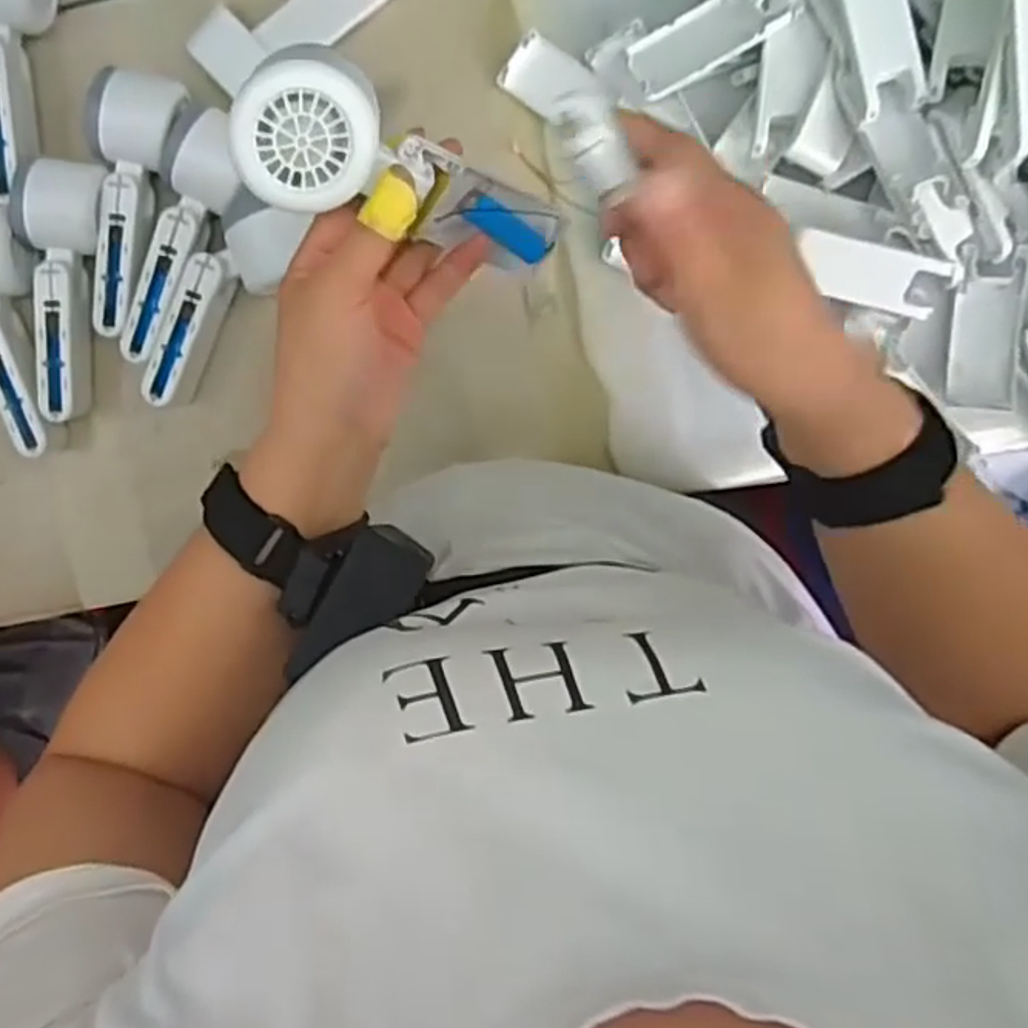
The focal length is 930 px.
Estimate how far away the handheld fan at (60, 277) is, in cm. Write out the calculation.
Endpoints: (60, 159), (45, 421)
Physical size ~ 17.5 cm
Size in pixels = sqrt((60 - 45)**2 + (421 - 159)**2) = 262 px
Depth = focal length * physical size / size in pixels = 930 * 17.5 / 262 = 62.1 cm
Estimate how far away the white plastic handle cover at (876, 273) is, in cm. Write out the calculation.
Endpoints: (797, 240), (954, 277)
Physical size ~ 10.1 cm
Size in pixels = sqrt((954 - 797)**2 + (277 - 240)**2) = 161 px
Depth = focal length * physical size / size in pixels = 930 * 10.1 / 161 = 58.3 cm
